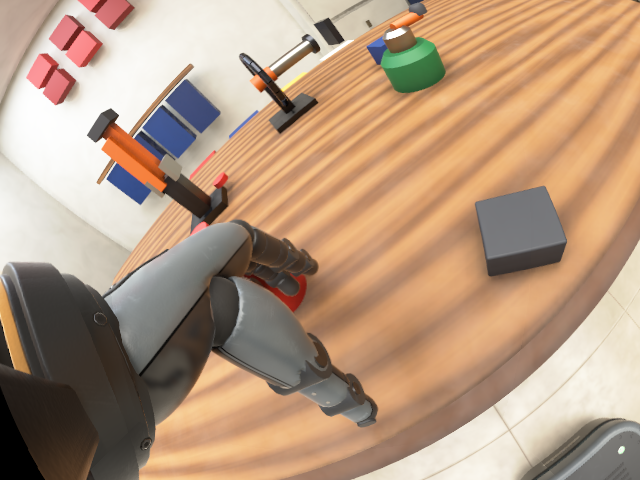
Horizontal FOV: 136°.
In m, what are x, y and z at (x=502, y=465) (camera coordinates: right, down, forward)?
(0.599, 0.740, 0.510)

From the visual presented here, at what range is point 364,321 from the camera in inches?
8.44

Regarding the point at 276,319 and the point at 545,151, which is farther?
the point at 545,151

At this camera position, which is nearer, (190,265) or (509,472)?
(190,265)

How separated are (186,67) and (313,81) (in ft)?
6.841

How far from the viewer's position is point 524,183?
0.185 metres

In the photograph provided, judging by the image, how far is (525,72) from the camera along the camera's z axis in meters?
0.239

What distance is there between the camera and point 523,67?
24.5 centimetres

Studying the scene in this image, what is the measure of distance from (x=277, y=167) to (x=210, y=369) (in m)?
0.344

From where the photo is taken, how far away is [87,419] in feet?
0.080

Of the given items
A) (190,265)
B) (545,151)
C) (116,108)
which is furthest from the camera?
(116,108)

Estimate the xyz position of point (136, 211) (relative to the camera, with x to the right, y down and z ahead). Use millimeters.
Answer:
(-2303, -358, 2820)

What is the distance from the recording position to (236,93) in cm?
248.3

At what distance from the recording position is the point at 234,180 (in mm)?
560

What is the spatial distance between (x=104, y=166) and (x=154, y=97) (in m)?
1.014

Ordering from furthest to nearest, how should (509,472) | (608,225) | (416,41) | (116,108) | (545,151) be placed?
(116,108)
(509,472)
(416,41)
(545,151)
(608,225)

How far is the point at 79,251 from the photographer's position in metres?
2.265

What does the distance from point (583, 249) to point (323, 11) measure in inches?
112.96

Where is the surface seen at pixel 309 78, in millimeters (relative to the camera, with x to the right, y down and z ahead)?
(-31, -480, 700)

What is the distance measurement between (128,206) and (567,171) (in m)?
3.679

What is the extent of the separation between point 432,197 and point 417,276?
0.268 ft

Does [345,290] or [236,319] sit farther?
[345,290]

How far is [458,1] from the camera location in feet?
1.663
